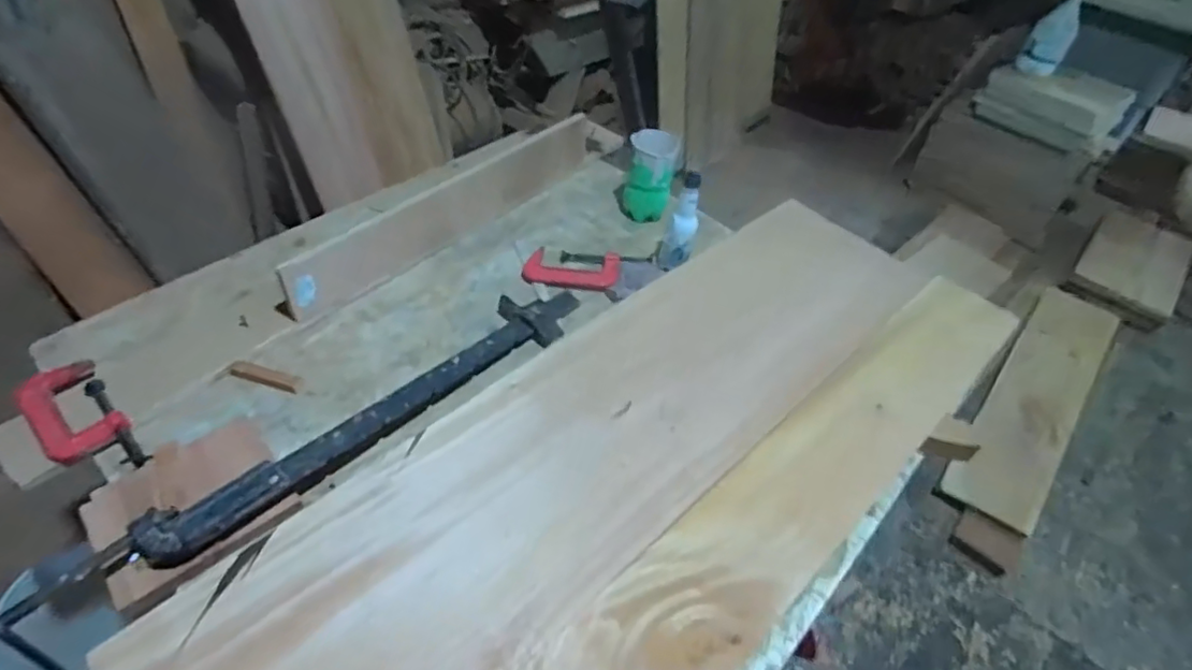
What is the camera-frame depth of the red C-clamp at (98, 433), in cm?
82.6
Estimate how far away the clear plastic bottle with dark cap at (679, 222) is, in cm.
108.6
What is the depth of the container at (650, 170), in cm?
122.5
